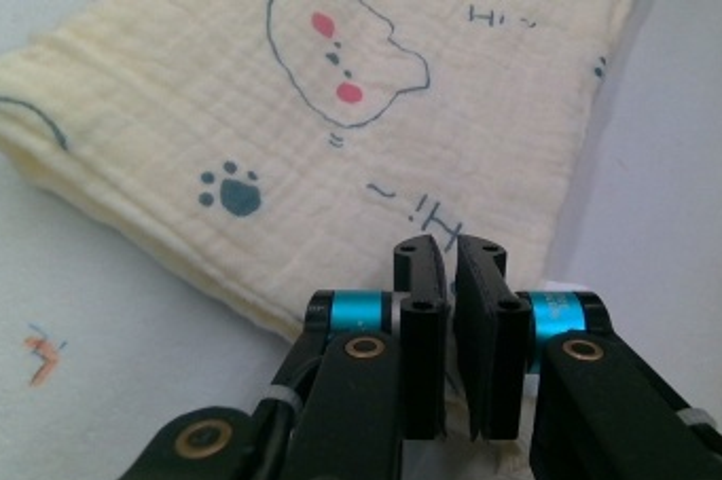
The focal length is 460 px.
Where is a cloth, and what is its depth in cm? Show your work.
Position in the image: (280, 132)
Edge pixels: (20, 169), (570, 169)
Span in pixels = 570 − 20 = 550 px
Real span ≈ 15.2 cm
Depth = focal length × real span ÷ span in pixels = 460 × 15.2 ÷ 550 = 12.7 cm
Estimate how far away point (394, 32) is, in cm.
15.8
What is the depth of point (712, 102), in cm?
18.0
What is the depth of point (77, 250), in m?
0.11
